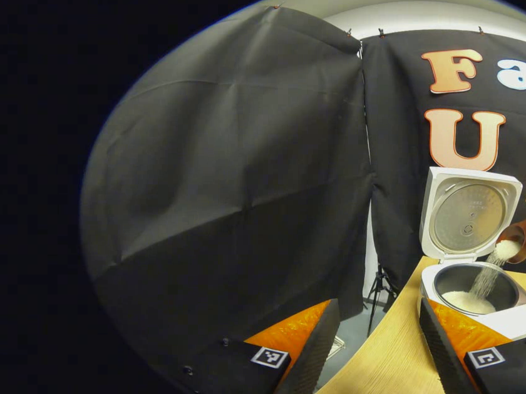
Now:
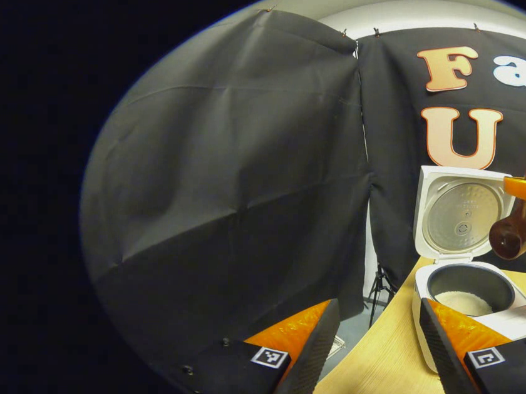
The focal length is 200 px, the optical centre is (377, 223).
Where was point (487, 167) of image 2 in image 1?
[489, 169]
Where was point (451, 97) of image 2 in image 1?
[454, 100]
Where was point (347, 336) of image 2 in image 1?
[347, 337]
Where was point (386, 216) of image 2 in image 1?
[387, 217]
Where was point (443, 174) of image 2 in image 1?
[451, 175]
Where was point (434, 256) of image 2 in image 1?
[440, 256]
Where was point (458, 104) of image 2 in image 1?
[461, 106]
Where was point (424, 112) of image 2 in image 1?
[428, 113]
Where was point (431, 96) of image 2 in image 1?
[435, 98]
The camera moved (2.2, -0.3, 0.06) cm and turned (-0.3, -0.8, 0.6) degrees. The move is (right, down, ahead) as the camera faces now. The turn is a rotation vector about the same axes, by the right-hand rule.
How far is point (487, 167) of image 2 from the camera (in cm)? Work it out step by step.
Match in image 1: (489, 169)
Lens distortion: too large to triangulate
Estimated depth ≈ 66.1 cm
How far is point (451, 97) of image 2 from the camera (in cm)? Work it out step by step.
Match in image 1: (454, 100)
Lens distortion: too large to triangulate
Estimated depth ≈ 63.6 cm
